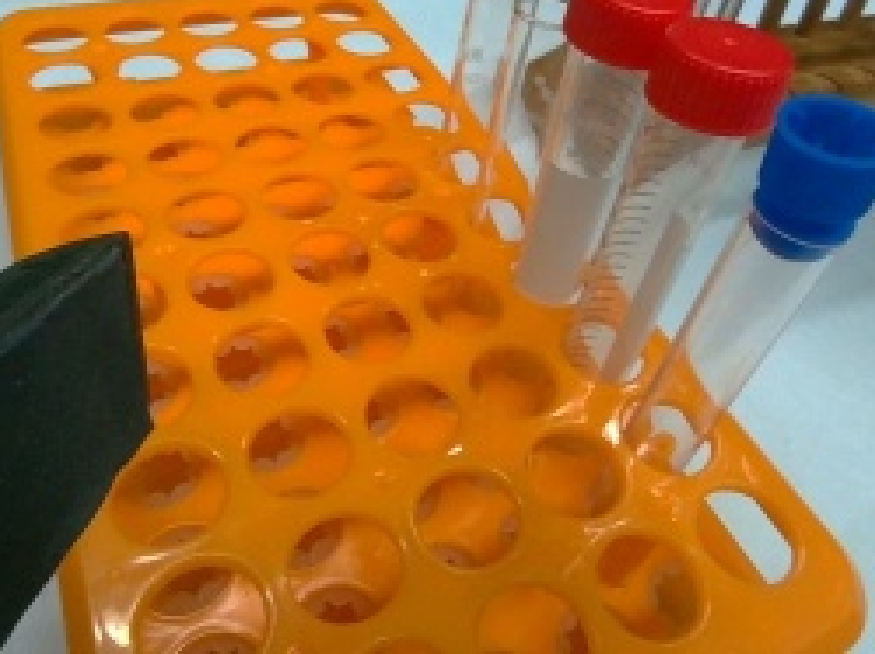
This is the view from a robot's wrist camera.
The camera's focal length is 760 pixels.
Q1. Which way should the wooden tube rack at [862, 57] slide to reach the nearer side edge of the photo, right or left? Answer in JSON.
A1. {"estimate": "right"}

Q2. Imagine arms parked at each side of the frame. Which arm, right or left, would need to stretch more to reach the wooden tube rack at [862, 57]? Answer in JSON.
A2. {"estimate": "left"}

